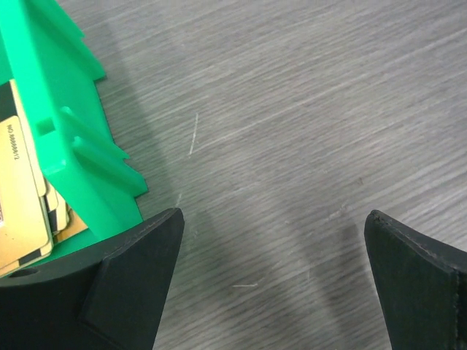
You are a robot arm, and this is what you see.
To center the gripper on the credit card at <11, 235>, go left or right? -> Left.
